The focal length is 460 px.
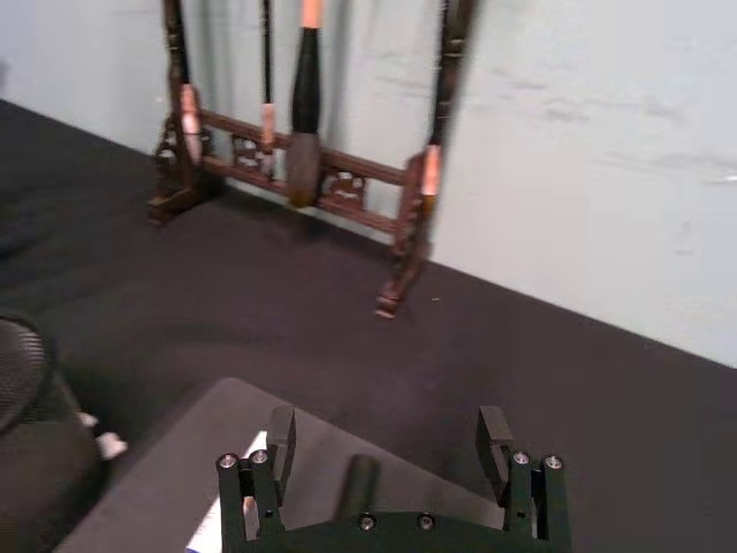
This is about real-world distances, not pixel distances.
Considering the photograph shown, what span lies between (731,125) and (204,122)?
40.6 centimetres

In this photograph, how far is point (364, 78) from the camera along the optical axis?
0.39 metres

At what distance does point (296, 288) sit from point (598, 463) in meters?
0.26

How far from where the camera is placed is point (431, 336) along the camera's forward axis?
362mm

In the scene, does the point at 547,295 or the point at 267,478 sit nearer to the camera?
the point at 267,478

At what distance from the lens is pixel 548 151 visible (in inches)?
13.57

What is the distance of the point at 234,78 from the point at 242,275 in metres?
0.20

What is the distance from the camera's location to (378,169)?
36.1cm

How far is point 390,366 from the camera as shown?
33.4 cm

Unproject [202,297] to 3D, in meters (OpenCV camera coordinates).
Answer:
(-0.135, 0.017, 0.375)

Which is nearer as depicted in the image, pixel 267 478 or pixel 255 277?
pixel 267 478

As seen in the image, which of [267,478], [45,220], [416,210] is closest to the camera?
[267,478]

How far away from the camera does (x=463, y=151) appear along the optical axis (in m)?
0.38

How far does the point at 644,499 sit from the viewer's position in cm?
26.9

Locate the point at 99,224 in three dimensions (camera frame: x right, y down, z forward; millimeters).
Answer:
(-261, -52, 442)

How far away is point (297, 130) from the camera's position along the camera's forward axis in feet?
1.14

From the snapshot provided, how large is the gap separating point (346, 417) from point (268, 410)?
0.165 feet

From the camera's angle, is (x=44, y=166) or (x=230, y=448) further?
(x=44, y=166)

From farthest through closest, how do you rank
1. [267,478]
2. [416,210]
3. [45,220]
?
1. [45,220]
2. [416,210]
3. [267,478]

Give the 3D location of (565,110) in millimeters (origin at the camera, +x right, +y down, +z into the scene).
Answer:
(144, -121, 325)

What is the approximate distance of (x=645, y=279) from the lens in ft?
1.17

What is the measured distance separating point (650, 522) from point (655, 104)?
26.1 centimetres

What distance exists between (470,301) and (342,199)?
0.14 m
